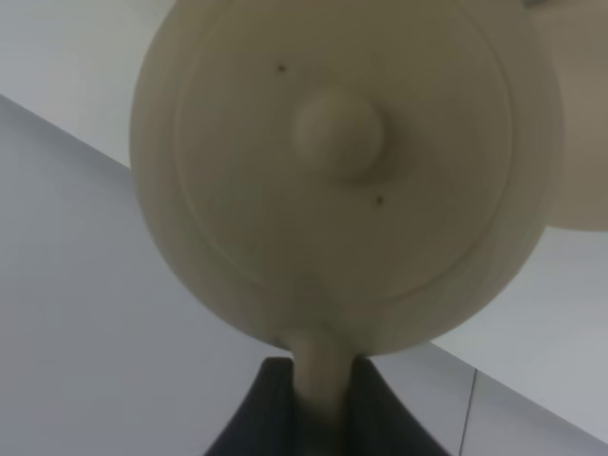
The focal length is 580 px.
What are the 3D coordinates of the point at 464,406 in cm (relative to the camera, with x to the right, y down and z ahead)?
(13.1, 14.6, 47.1)

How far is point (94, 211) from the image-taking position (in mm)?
416

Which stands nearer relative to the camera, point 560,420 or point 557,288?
point 557,288

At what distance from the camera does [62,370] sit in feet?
1.312

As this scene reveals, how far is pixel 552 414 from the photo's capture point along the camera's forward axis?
1.576 ft

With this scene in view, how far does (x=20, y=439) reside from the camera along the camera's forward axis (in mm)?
383

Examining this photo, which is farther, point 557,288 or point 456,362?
point 456,362

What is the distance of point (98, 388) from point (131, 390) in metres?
0.022

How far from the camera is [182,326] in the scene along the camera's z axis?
416 millimetres

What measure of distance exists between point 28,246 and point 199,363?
0.474ft

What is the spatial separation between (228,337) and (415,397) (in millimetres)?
158

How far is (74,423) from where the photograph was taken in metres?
0.397

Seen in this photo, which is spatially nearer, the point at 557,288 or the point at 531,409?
the point at 557,288

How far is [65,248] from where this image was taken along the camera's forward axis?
0.413m

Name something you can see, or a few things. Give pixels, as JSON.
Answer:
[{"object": "large saucer", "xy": [581, 142]}, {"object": "brown teapot", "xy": [339, 133]}]

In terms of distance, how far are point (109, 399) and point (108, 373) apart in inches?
0.69

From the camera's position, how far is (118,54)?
13.92 inches

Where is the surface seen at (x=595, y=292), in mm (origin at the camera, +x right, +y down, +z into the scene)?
(165, 38, 329)
